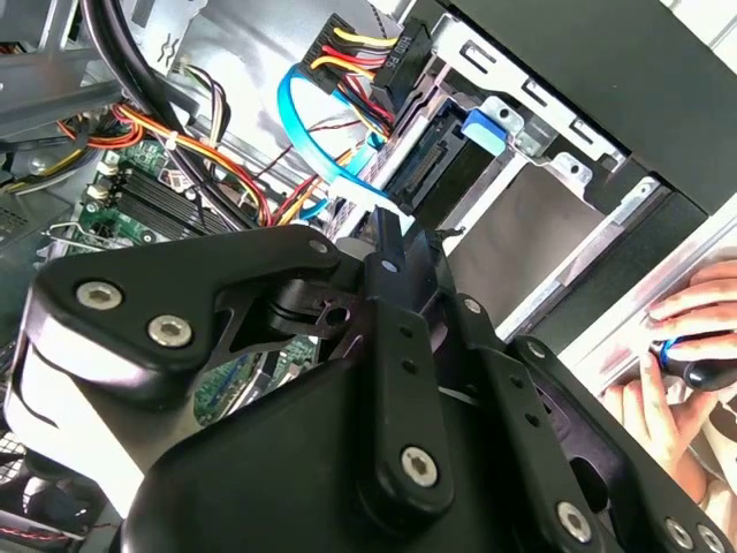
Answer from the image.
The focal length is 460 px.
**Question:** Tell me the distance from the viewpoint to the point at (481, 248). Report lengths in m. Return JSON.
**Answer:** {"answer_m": 0.309}

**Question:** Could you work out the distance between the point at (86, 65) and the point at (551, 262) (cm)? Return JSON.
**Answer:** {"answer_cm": 25.2}

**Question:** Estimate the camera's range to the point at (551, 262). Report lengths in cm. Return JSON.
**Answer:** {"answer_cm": 20.0}

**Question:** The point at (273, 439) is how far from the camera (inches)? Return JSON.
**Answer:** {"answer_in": 2.6}

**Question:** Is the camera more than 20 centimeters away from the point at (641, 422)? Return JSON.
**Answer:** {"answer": true}

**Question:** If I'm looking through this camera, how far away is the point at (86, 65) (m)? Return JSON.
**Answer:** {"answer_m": 0.235}

